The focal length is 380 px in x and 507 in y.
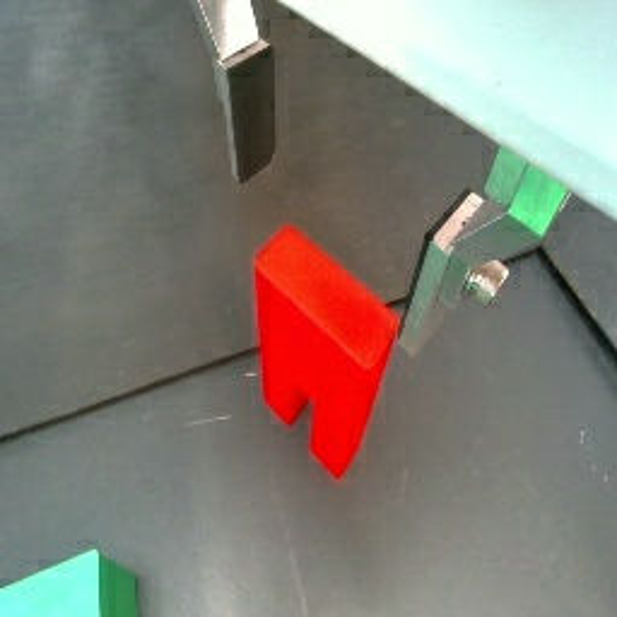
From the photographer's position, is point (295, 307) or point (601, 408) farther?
point (601, 408)

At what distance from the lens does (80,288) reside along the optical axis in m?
0.222

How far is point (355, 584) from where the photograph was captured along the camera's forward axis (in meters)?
0.202

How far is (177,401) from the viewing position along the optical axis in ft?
0.804

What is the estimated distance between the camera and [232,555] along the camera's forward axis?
0.676 feet

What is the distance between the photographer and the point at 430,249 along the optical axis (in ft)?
0.364

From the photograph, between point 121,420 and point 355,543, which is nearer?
point 355,543

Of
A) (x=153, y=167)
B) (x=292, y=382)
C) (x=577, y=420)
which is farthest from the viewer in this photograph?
(x=577, y=420)

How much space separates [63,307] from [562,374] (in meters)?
0.331

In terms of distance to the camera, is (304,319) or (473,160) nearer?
(304,319)

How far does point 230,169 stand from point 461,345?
0.609 ft

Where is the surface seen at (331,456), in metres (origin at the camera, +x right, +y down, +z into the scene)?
(0.017, 0.062, 0.214)

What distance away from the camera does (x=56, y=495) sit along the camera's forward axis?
0.708 ft

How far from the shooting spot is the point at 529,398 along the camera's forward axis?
0.256 meters

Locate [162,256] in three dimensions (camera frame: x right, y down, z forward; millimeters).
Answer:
(-85, -25, 231)

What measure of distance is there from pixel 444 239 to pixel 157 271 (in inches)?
7.04

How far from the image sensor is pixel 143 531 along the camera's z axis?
0.688 feet

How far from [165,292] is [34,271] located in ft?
0.234

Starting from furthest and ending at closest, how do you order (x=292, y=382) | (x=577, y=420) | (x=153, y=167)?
(x=577, y=420)
(x=153, y=167)
(x=292, y=382)

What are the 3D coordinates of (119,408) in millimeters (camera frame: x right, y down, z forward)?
(-117, 47, 241)

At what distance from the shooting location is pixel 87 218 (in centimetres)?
21.7

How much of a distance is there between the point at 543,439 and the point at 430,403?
0.074 meters

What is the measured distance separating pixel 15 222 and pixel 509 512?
0.310m
